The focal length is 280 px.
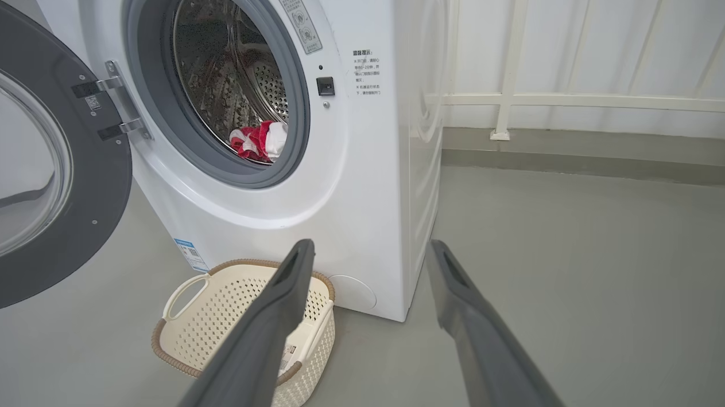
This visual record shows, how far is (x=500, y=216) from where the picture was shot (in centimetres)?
87.9

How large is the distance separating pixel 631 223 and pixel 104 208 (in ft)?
4.17

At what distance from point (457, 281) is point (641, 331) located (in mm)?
711

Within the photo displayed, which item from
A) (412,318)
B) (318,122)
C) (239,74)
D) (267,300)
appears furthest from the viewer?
(239,74)

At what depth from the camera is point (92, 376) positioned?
21.75 inches

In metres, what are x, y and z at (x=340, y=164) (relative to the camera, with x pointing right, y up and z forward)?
(-0.033, 0.056, 0.412)

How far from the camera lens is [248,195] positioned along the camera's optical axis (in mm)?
541

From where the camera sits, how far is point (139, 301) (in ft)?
2.40

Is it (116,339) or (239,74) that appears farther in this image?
(239,74)

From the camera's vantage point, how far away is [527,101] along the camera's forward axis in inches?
44.47

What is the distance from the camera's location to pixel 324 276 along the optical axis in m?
0.53

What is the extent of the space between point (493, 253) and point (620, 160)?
647 millimetres

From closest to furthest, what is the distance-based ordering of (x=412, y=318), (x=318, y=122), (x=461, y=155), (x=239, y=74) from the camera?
(x=318, y=122) < (x=412, y=318) < (x=239, y=74) < (x=461, y=155)

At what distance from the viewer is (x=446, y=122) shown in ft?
4.49

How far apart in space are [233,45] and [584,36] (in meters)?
1.14

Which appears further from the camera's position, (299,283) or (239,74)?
(239,74)

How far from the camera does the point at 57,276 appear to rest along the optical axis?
0.46 metres

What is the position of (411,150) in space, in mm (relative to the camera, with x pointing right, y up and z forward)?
(72, 78, 428)

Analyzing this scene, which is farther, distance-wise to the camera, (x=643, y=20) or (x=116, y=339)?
(x=643, y=20)

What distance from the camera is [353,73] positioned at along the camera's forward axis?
0.33 metres

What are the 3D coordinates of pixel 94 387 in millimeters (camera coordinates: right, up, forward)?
(-563, -384, 530)

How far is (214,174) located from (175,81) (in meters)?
0.19

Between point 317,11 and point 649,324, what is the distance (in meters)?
0.80
